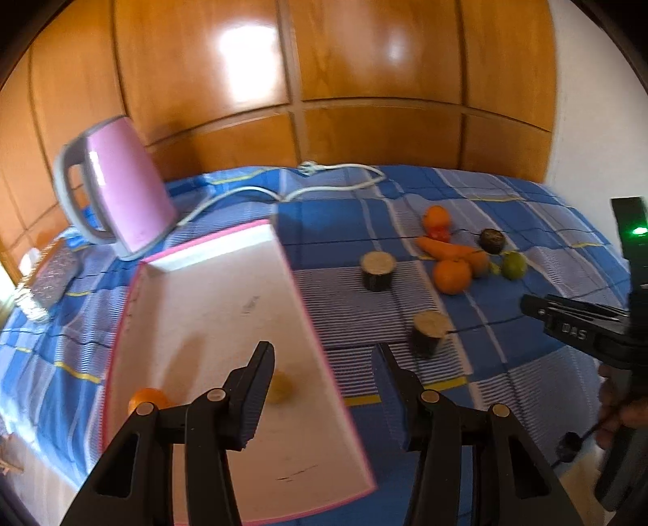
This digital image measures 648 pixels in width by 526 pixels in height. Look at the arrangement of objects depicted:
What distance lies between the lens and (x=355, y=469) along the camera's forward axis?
0.403 ft

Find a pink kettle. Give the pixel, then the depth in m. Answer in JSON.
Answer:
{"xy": [122, 190], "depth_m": 0.270}

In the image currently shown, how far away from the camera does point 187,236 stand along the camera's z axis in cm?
33.8

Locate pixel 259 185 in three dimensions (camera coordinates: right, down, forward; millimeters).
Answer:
(-126, -196, 467)

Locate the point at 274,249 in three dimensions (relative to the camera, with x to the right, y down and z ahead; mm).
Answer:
(-57, -39, 296)

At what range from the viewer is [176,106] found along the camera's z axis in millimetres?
362

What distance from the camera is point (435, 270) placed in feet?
0.763

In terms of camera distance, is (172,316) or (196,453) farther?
(172,316)

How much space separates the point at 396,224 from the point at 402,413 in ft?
0.971

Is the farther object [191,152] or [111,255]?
[191,152]

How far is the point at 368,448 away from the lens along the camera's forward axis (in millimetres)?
134

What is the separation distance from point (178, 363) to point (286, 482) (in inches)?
5.41

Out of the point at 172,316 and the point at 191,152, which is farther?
the point at 191,152

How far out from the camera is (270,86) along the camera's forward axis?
374 mm

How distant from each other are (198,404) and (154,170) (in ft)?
1.374

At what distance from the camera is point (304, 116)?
0.427 m

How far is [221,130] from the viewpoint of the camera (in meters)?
0.423

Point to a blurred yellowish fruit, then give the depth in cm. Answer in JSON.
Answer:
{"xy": [280, 389], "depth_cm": 15.7}

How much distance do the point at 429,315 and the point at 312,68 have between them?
0.487 metres
